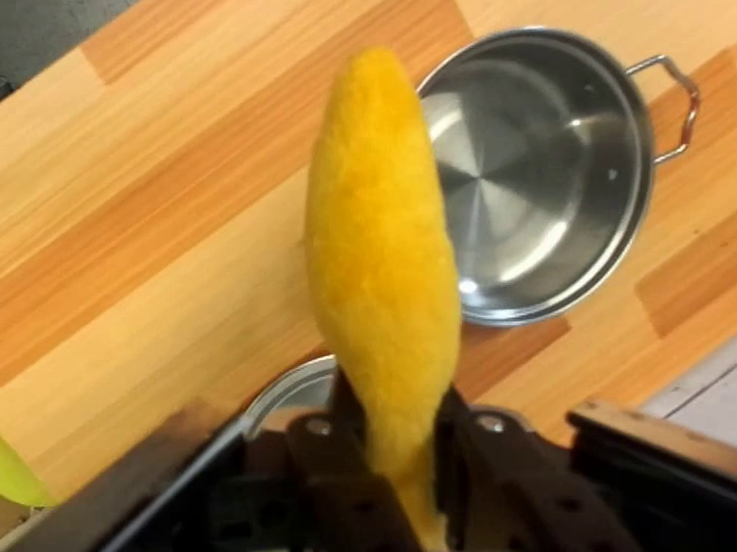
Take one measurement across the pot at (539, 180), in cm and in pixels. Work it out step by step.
True size ≈ 9.2 cm
Edge pixels: (546, 29), (597, 286)
Size in the image = √((597 - 546)² + (286 - 29)²) = 262 px
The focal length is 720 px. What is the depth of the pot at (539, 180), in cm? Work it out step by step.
Distance = focal length × true size / size in the image = 720 × 9.2 / 262 = 25.3 cm
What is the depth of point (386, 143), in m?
0.142
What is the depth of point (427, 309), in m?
0.141
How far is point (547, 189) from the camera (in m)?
0.270
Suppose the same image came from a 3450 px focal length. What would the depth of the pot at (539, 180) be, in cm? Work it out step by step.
Distance = focal length × true size / size in the image = 3450 × 9.2 / 262 = 121.1 cm
